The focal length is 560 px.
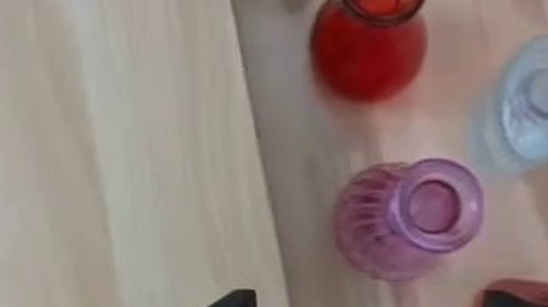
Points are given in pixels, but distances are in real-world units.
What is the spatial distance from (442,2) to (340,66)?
9.7 centimetres

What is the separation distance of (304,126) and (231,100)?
5.9 centimetres

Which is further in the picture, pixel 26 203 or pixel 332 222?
pixel 332 222

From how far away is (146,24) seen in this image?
0.324 metres

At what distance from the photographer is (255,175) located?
30.4cm

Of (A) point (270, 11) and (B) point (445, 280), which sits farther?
(A) point (270, 11)

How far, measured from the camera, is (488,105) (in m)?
0.302

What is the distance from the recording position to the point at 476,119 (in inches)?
13.54

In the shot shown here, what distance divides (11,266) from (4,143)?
0.067m

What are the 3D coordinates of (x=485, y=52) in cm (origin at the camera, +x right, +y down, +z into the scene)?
(13.5, -6.4, 35.1)

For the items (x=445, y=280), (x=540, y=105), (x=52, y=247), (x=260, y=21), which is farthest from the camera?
(x=260, y=21)

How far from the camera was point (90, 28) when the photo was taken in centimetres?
32.6

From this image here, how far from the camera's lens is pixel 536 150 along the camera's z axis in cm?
27.0

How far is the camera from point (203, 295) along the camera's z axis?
0.295 meters

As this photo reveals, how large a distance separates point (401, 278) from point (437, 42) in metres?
0.151

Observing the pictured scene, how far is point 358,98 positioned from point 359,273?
0.347ft

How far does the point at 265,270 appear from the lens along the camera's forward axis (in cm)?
29.5

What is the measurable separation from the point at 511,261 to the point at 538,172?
0.193ft

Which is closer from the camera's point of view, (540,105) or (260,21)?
(540,105)

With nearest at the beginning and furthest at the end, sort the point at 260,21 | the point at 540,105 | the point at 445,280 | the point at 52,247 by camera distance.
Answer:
the point at 540,105
the point at 52,247
the point at 445,280
the point at 260,21

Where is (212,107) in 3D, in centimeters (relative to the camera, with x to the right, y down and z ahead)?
(-3.3, -2.4, 31.3)

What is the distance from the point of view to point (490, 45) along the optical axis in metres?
0.351

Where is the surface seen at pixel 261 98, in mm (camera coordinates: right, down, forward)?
(-6, -34, 357)
